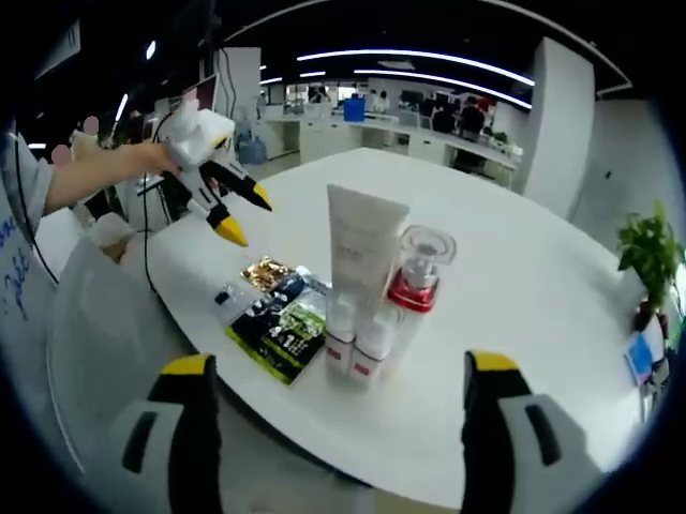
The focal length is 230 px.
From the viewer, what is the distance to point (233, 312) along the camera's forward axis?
0.280 metres

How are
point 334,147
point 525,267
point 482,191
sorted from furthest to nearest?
1. point 334,147
2. point 482,191
3. point 525,267

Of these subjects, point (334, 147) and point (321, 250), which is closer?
point (321, 250)

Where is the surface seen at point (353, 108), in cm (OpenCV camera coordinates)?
(18.5, -188.5, 243.7)

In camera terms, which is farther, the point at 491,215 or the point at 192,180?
the point at 491,215

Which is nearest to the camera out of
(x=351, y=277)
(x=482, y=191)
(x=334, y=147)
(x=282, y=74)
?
(x=351, y=277)

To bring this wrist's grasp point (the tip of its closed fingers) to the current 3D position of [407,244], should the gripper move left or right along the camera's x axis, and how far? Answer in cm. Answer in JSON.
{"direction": "right", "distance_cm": 3.4}

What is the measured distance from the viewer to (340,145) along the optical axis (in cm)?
255.2

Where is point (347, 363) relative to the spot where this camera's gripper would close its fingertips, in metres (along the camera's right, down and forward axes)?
(-0.003, 0.043, 0.061)

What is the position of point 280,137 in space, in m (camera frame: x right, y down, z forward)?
(-0.984, -1.991, 3.330)

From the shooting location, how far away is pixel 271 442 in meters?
0.159

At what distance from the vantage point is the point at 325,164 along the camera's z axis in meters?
0.829

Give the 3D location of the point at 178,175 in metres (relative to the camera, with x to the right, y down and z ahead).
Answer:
(-0.202, -0.102, 0.217)

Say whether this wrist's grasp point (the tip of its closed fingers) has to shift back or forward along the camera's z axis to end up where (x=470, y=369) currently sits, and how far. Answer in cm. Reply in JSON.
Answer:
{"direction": "back", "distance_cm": 4.7}

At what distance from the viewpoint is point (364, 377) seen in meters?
0.186

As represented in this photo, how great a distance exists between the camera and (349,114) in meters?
2.474

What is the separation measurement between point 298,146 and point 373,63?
3026mm

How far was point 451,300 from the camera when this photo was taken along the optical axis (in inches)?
12.10

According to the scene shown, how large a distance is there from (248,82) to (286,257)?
464.0cm

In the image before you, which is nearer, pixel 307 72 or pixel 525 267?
pixel 525 267

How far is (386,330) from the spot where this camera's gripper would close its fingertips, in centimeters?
2.9

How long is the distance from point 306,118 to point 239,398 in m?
3.225

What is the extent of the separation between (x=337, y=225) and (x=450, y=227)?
416 mm

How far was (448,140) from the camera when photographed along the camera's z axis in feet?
6.601

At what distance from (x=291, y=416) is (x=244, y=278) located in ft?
0.726

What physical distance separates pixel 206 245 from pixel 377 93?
224.62 inches

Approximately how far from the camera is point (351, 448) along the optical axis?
0.510ft
